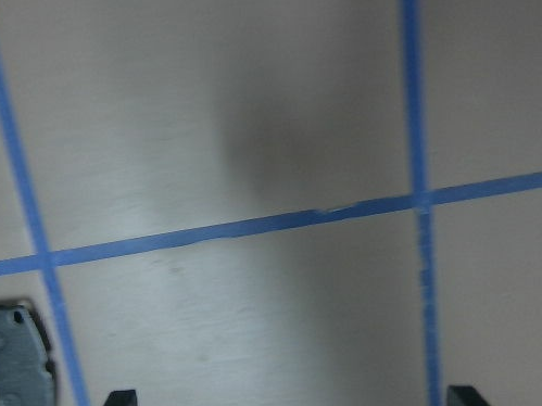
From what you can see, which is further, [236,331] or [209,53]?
[236,331]

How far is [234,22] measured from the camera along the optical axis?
0.950ft

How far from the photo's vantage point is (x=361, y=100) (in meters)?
0.303

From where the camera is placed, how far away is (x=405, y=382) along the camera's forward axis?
0.348m

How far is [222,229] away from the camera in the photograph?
12.48 inches

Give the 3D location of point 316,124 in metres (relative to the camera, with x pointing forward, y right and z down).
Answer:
(0.305, 0.027, -0.047)

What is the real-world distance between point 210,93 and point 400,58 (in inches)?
4.43

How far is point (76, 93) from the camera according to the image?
0.966 feet

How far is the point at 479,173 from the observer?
1.037 ft

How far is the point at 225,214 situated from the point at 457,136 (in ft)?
0.489

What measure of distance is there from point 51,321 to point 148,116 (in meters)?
0.151

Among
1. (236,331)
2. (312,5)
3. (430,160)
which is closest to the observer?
(312,5)

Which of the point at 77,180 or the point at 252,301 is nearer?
the point at 77,180

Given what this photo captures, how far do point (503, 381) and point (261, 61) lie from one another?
0.270 metres

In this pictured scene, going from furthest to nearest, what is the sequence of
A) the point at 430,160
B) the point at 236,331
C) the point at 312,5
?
the point at 236,331
the point at 430,160
the point at 312,5

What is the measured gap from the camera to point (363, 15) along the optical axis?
0.958 feet

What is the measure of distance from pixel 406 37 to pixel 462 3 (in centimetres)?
3.5

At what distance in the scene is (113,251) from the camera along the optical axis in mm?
317

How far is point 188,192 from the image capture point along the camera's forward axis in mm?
311

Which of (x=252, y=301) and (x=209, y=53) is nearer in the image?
(x=209, y=53)

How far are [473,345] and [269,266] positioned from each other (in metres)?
0.149

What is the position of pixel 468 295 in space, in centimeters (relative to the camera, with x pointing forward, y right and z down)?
(33.5, 12.9, 6.1)

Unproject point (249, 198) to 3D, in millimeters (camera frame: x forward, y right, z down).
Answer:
(313, -14, -3)
